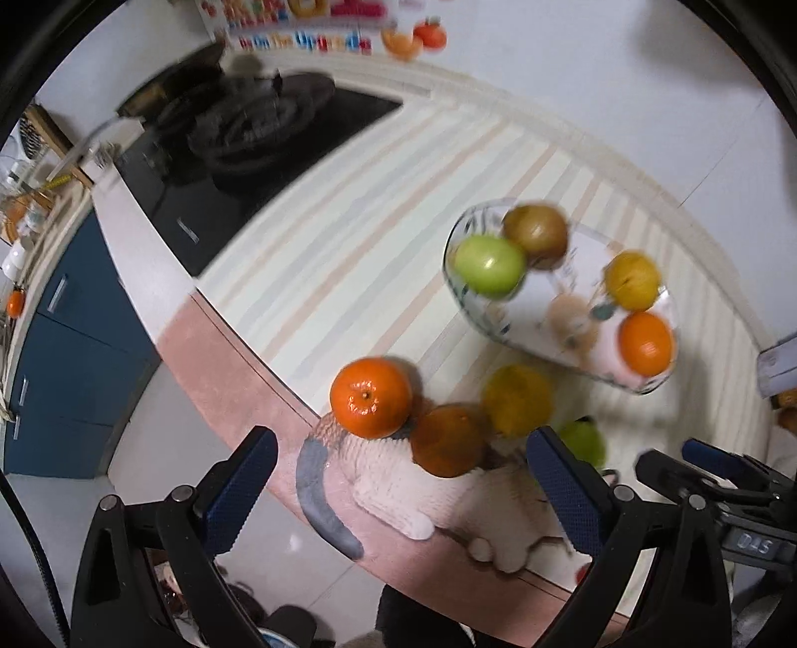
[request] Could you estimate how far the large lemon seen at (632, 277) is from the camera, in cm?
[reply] ~22.3 centimeters
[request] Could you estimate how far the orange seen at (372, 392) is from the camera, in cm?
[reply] ~21.4 centimeters
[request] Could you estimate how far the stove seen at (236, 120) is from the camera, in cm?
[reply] ~36.4 centimeters
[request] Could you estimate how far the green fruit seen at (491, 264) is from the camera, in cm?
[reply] ~22.9 centimeters
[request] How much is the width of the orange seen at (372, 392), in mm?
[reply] ~60 millimeters
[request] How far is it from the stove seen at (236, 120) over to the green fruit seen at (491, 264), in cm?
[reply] ~48.8 centimeters
